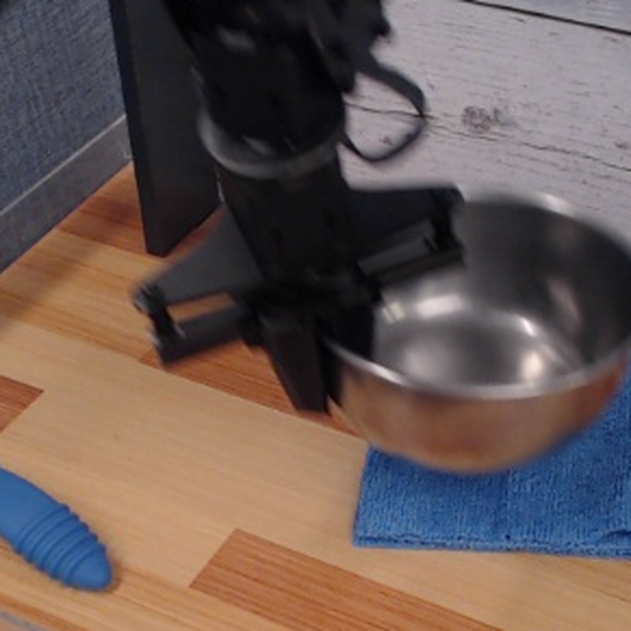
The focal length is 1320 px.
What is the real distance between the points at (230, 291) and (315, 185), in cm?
4.2
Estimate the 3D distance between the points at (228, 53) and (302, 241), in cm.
6.4
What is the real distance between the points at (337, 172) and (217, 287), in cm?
5.0
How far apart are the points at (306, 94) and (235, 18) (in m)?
0.026
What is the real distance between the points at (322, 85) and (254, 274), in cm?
6.4
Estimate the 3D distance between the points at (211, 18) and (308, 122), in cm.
3.6
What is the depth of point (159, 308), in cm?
38.9
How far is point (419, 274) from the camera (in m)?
0.423
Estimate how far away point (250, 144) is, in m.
0.358
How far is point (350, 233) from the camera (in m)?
0.391
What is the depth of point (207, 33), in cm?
33.5
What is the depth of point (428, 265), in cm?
42.1
